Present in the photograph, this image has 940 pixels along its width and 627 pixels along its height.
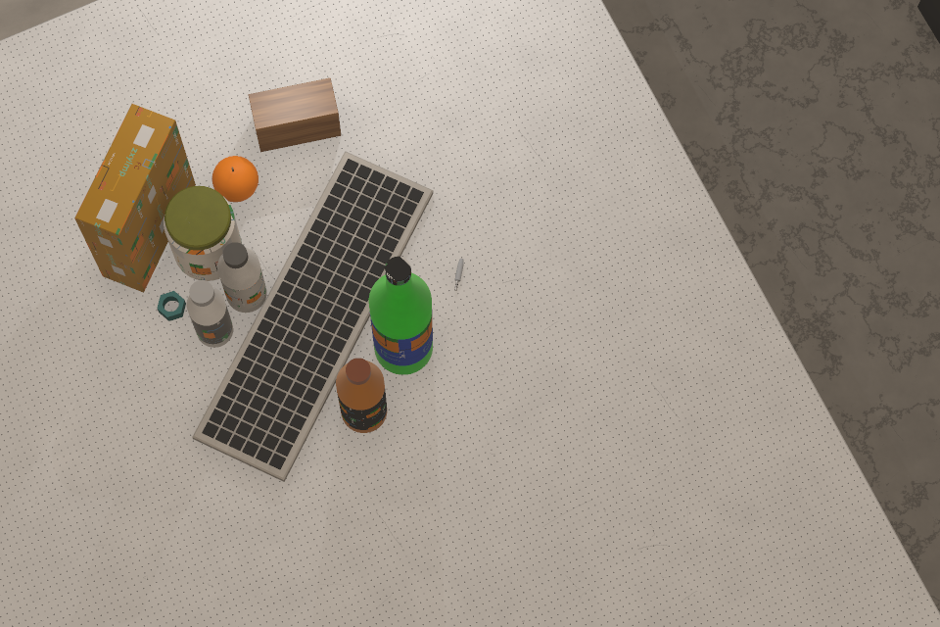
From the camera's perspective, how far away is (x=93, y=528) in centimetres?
257.9

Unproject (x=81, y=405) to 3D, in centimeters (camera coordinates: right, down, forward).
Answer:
(-49.6, 11.7, 263.0)

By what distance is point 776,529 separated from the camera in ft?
8.488

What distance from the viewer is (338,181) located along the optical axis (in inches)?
106.77

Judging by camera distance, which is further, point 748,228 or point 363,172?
point 748,228

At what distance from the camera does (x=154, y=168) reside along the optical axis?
8.244 feet

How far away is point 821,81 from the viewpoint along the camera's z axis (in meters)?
3.510

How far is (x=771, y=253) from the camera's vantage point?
11.191 ft

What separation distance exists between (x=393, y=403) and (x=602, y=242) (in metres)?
0.350

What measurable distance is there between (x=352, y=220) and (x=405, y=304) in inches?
11.44

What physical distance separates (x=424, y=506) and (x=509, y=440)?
0.138 meters

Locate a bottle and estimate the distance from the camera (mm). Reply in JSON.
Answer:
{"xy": [361, 396], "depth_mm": 2489}

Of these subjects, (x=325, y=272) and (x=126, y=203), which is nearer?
(x=126, y=203)

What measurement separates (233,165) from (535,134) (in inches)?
15.93

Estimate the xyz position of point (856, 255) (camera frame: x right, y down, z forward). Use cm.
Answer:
(64.0, -9.7, 341.1)

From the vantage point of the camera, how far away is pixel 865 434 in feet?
10.876

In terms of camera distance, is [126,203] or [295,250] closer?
[126,203]

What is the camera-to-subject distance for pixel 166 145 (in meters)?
2.529
